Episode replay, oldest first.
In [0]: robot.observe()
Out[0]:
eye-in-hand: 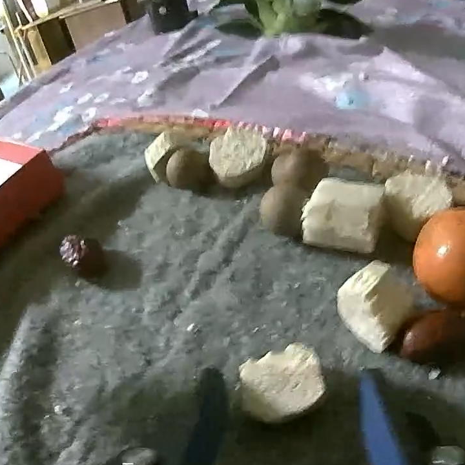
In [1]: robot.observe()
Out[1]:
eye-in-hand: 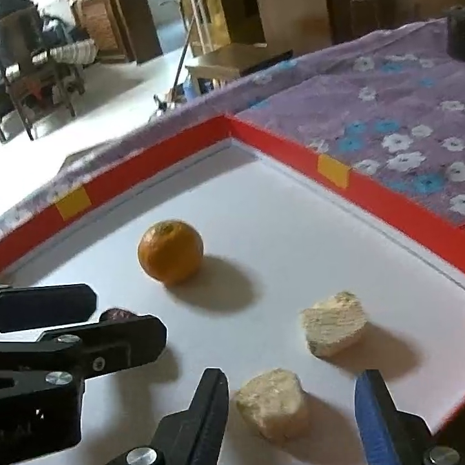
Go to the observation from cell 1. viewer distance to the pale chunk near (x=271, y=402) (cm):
13.5
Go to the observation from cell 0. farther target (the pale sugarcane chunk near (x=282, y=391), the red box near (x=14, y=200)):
red box
